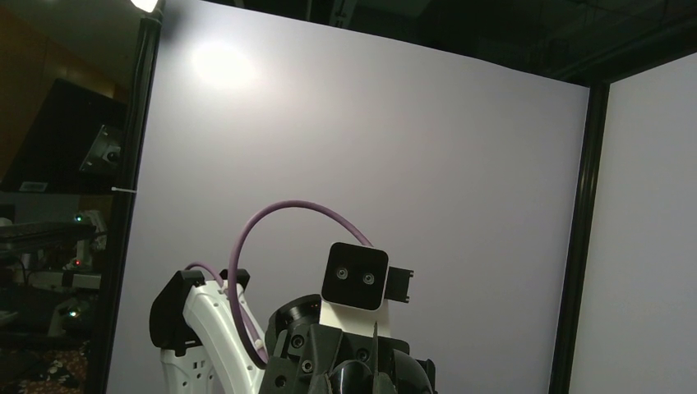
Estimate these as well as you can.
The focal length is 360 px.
Prompt: From where this photo was taken, how far away is pixel 28,242? A rough figure will do. Spell it out.
Response: Eight hundred fifty millimetres

Prompt: How far is pixel 636,187 from where the picture was taken? A rough figure will do. Spell it out.
Response: Seven hundred thirty-nine millimetres

Prompt: Work out which of pixel 634,40 and pixel 643,151 is closer to the camera.
Response: Pixel 643,151

Prompt: what depth is pixel 694,190 at
A rough figure will do. Spell it out.
Response: Six hundred thirty-one millimetres

